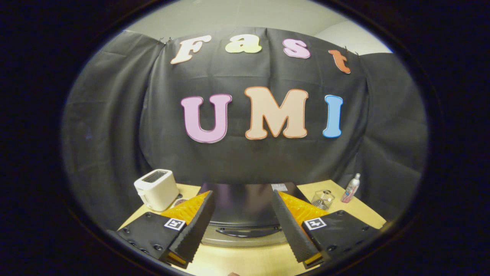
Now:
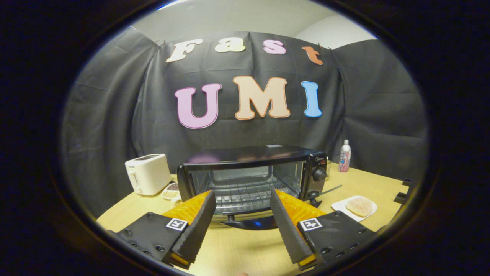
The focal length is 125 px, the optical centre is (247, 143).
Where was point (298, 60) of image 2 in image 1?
[323, 67]
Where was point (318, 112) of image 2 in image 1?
[338, 132]
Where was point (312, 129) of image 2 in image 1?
[328, 151]
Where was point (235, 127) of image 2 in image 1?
[245, 145]
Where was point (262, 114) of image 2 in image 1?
[275, 134]
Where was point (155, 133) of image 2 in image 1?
[163, 143]
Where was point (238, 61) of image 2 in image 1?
[253, 66]
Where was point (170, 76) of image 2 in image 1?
[176, 80]
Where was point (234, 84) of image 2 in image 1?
[246, 97]
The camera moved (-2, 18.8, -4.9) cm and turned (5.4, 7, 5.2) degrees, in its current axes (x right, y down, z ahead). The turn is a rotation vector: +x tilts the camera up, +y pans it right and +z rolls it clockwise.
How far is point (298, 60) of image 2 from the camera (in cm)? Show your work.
Same point in image 1: (323, 67)
Lens distortion: too large to triangulate
Depth ≈ 72.3 cm
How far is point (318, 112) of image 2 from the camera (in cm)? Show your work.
Same point in image 1: (338, 132)
Lens distortion: too large to triangulate
Depth ≈ 78.0 cm
